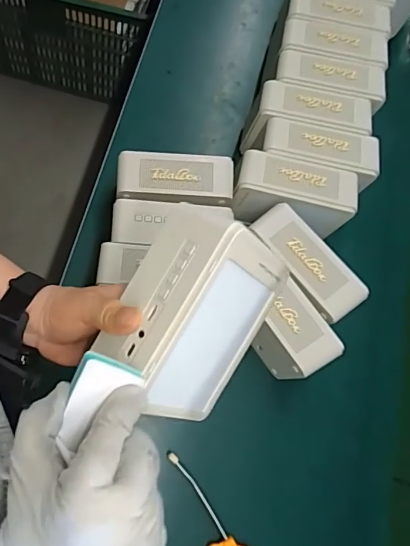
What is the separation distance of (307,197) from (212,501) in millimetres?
367

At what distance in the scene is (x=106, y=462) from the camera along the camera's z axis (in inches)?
9.38

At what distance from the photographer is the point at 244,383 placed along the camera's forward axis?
0.605m

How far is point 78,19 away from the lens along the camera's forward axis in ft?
3.855

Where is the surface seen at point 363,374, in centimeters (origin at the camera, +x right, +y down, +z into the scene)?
(18.1, 12.0, 62.7)

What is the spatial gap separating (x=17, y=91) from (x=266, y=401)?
1441mm

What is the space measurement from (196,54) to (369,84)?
26.1cm

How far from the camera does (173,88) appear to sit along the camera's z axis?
2.225 ft

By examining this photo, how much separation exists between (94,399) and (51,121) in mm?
1473

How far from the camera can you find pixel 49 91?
1.496 meters

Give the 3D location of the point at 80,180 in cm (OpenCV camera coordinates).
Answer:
(-45.1, -32.9, 149.0)

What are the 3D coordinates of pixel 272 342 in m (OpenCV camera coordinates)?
(0.069, 0.080, 0.579)

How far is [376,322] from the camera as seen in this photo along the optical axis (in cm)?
64.6

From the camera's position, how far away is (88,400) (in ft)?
0.875

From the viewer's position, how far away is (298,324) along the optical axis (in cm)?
50.8

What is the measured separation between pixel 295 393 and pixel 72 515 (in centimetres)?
43.1

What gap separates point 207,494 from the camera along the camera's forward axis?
550 millimetres

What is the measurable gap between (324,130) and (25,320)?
43.4 cm
